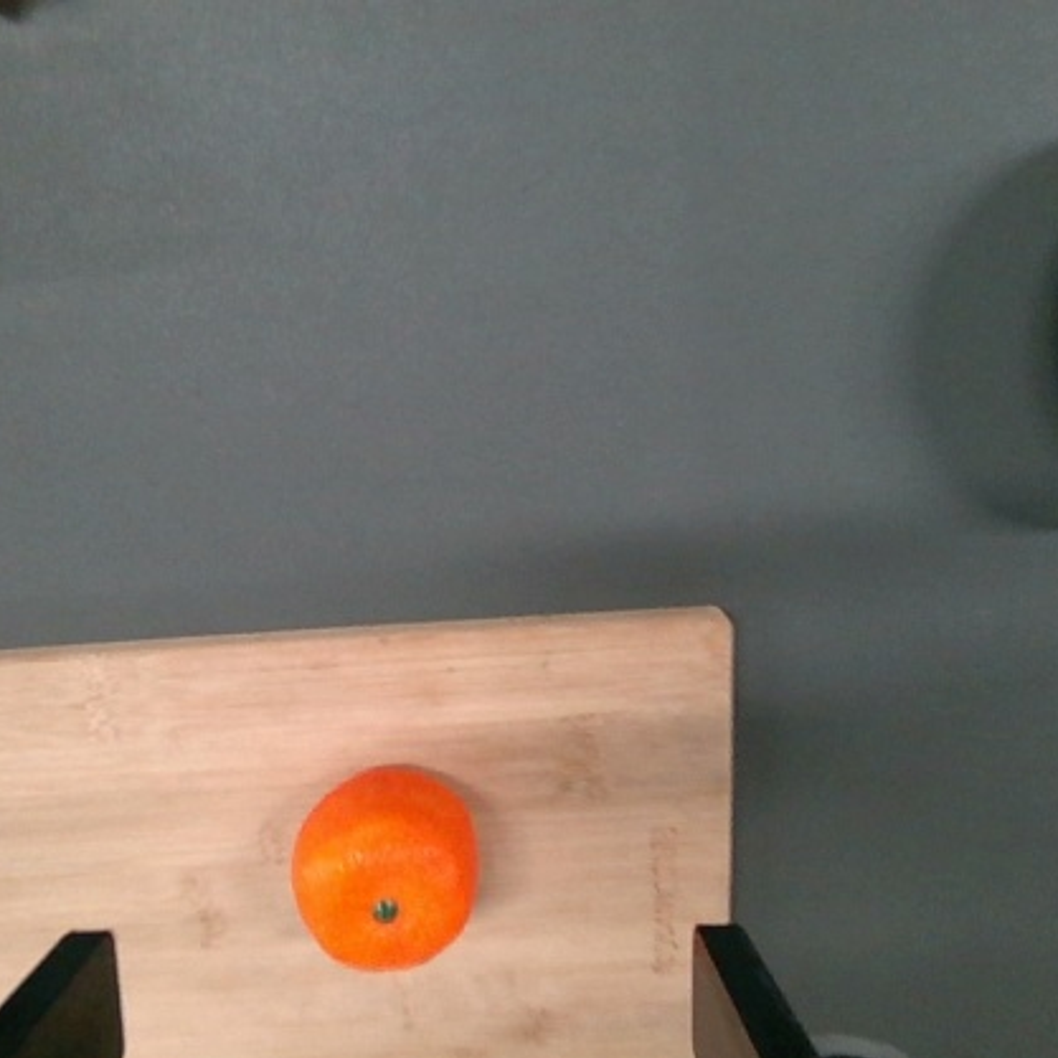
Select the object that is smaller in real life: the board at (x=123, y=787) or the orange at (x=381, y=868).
The orange
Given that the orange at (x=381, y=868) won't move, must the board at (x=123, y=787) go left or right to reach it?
Right
